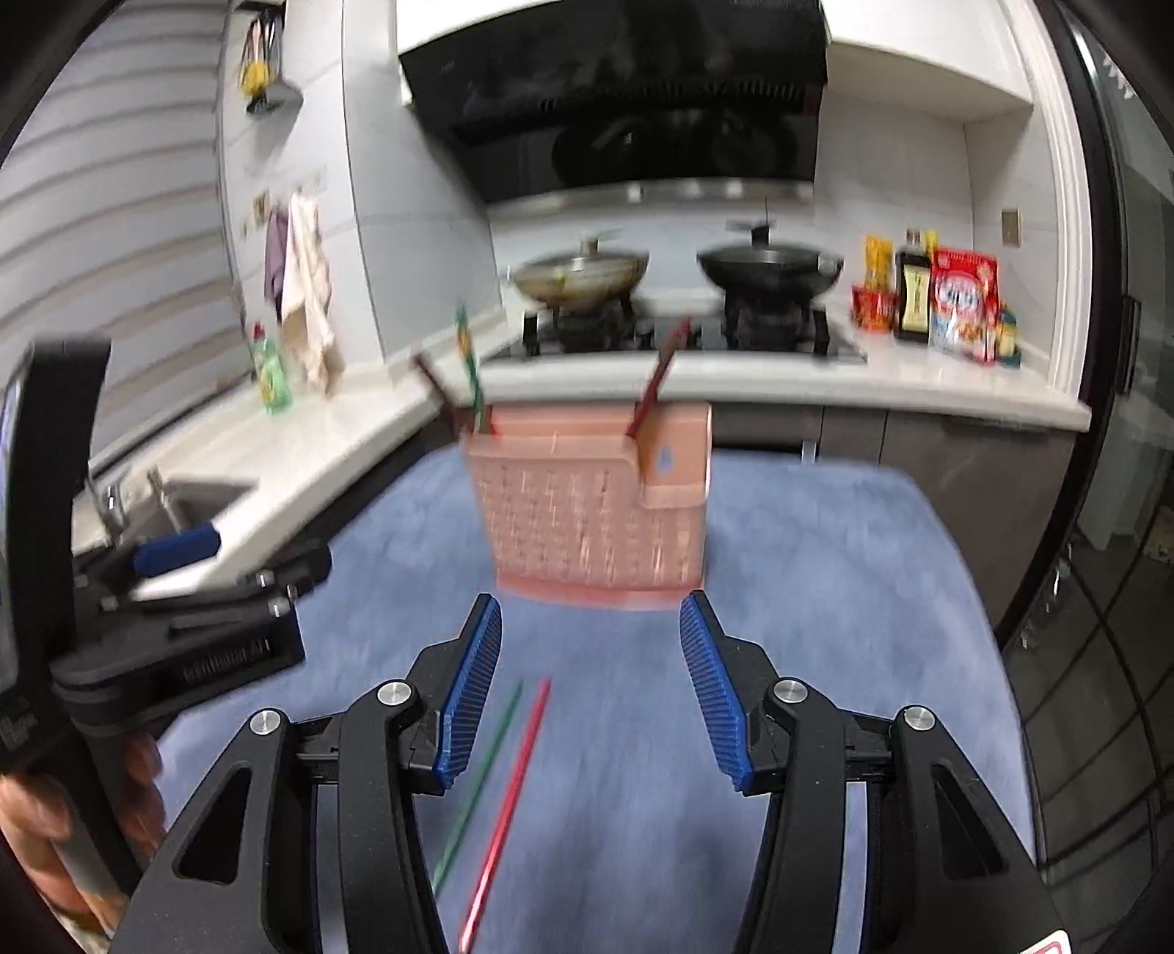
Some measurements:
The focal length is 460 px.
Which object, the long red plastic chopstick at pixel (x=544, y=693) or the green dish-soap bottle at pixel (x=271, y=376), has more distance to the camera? the green dish-soap bottle
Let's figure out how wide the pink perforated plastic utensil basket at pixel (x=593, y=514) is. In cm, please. ~17.5 centimetres
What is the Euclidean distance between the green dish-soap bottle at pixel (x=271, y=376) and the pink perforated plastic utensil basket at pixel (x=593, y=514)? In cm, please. ~98.2 centimetres
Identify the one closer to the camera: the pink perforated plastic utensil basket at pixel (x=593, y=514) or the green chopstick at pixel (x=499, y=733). the green chopstick
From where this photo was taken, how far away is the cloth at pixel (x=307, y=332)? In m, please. ~0.781 metres
